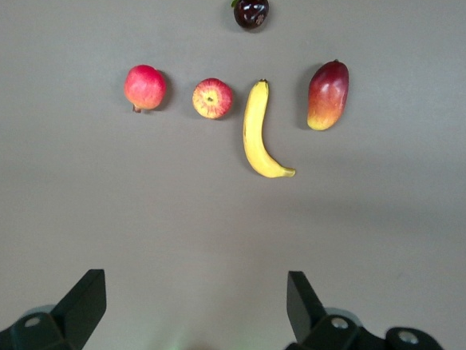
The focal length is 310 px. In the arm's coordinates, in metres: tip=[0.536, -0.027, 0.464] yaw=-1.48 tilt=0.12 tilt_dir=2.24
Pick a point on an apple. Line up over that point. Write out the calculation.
Apple: at (213, 97)
Spot straight below the gripper: (233, 165)
Gap right in the picture: about -0.032 m
Gap up in the picture: about 0.129 m
Picture right, in the arm's axes = (cos(yaw), sin(yaw)) = (cos(-1.48), sin(-1.48)) = (0.091, -0.996)
Picture up, in the arm's axes = (-sin(yaw), cos(yaw)) = (0.996, 0.091)
Move = gap right * picture right + gap up * picture up = -0.032 * (0.091, -0.996) + 0.129 * (0.996, 0.091) = (0.126, 0.044) m
Goal = tip + move = (0.536, -0.027) + (0.126, 0.044) = (0.662, 0.017) m
Length of the move = sqrt(0.126^2 + 0.044^2) = 0.133 m
Lined up already (within 0.02 m)? 0.133 >= 0.02, so no
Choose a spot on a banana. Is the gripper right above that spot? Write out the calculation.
Banana: at (257, 132)
Spot straight below the gripper: (233, 165)
Gap right in the picture: about 0.045 m
Gap up in the picture: about 0.067 m
Picture right, in the arm's axes = (cos(yaw), sin(yaw)) = (cos(-1.48), sin(-1.48)) = (0.091, -0.996)
Picture up, in the arm's axes = (-sin(yaw), cos(yaw)) = (0.996, 0.091)
Move = gap right * picture right + gap up * picture up = 0.045 * (0.091, -0.996) + 0.067 * (0.996, 0.091) = (0.071, -0.039) m
Goal = tip + move = (0.536, -0.027) + (0.071, -0.039) = (0.607, -0.066) m
Length of the move = sqrt(0.071^2 + (-0.039)^2) = 0.081 m
Lined up (within 0.02 m)? 0.081 >= 0.02, so no
